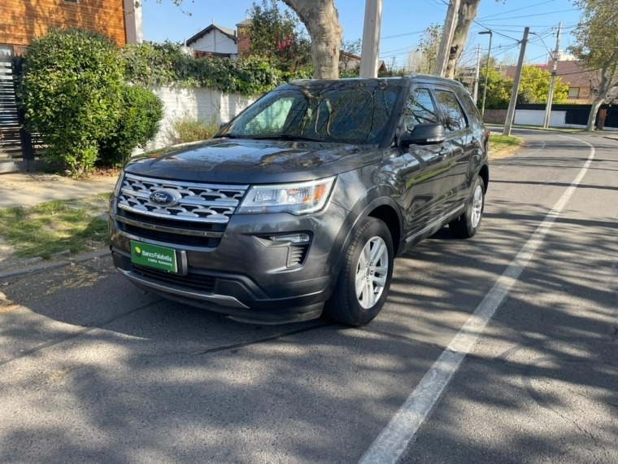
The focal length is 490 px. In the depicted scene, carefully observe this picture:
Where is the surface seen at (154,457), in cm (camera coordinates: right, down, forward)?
(-76, 111, 239)

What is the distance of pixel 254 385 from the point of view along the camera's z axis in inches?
119

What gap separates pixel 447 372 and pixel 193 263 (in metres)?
1.80

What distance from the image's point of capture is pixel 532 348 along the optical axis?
139 inches

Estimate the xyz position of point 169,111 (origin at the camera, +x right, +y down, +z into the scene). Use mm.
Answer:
(-3348, -2899, 11719)

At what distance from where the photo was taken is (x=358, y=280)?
3.62 metres

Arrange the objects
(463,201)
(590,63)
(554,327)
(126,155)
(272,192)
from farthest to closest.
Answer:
(590,63)
(126,155)
(463,201)
(554,327)
(272,192)

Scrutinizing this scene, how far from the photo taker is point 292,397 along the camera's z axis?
9.54ft

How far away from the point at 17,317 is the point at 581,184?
36.2ft

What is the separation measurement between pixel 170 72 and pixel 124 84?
6.50 ft

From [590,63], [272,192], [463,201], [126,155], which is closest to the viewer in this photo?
[272,192]

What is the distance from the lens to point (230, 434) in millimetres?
2568

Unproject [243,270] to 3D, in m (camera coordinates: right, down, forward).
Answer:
(-0.41, 0.24, 3.09)

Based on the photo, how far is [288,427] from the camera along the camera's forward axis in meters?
2.63

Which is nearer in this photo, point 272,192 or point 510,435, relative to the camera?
point 510,435

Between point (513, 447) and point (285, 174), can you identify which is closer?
point (513, 447)

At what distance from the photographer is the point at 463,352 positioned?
11.3ft

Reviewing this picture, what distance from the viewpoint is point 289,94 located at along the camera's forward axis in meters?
4.85

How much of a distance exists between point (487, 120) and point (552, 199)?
55.4 meters

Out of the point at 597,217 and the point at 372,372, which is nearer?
the point at 372,372

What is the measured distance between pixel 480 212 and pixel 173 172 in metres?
4.62

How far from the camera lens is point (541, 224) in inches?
281

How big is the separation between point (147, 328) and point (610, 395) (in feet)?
10.4
